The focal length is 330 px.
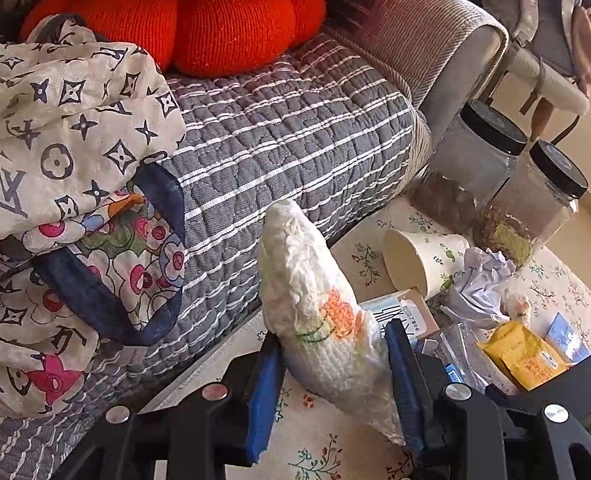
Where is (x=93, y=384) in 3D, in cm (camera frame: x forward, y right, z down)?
(17.2, -13.5, 9.1)

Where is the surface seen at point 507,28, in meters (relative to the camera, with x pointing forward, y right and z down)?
(0.623, 0.543, -0.582)

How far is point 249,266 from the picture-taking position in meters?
0.24

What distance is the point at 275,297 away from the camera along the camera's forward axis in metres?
0.11

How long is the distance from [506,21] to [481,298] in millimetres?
861

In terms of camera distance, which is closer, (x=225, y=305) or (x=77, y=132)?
(x=77, y=132)

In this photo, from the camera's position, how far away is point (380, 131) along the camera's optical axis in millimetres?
302

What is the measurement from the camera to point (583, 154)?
1180mm

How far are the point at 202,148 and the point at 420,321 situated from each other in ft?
0.72

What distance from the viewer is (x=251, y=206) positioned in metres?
0.21

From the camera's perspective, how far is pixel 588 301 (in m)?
0.39

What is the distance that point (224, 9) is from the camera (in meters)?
0.22

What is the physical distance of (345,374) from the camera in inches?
3.95

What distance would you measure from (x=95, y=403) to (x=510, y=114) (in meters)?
1.93

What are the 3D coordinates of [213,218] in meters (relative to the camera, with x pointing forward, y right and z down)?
(0.195, -0.049, -0.013)

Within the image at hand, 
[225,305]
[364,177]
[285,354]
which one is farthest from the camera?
[364,177]

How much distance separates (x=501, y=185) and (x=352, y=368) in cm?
36.0

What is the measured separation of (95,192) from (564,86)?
1029mm

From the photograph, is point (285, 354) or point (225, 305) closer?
point (285, 354)

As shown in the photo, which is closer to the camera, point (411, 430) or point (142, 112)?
point (411, 430)

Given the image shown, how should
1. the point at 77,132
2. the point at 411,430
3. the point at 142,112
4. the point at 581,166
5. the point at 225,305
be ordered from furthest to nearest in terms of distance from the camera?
1. the point at 581,166
2. the point at 225,305
3. the point at 142,112
4. the point at 77,132
5. the point at 411,430

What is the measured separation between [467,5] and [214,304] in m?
0.40

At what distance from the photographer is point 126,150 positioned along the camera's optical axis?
0.476 feet
